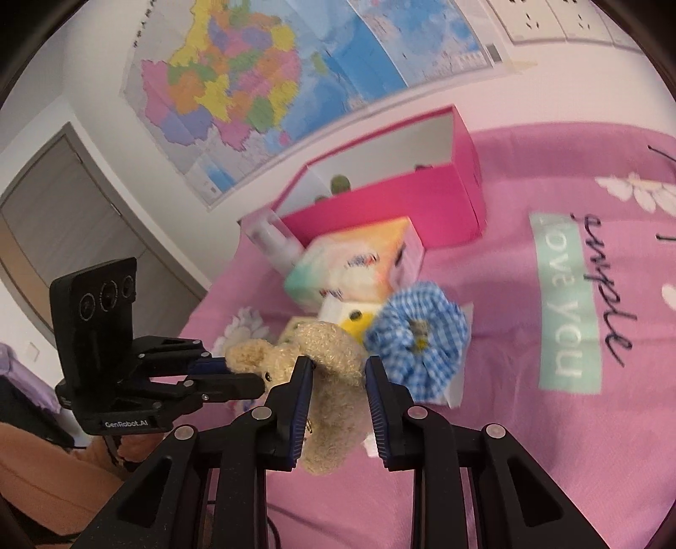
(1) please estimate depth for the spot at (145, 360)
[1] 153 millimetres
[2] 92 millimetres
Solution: 1
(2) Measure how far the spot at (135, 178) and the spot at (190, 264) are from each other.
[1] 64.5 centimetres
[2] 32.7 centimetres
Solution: 1
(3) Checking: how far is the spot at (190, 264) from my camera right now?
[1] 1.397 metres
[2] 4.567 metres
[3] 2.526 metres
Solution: 1
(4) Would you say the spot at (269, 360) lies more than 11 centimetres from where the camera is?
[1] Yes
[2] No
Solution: 1
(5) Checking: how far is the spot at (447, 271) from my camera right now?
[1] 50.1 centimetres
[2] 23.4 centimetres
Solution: 2
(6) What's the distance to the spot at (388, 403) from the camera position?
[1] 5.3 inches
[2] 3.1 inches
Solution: 2
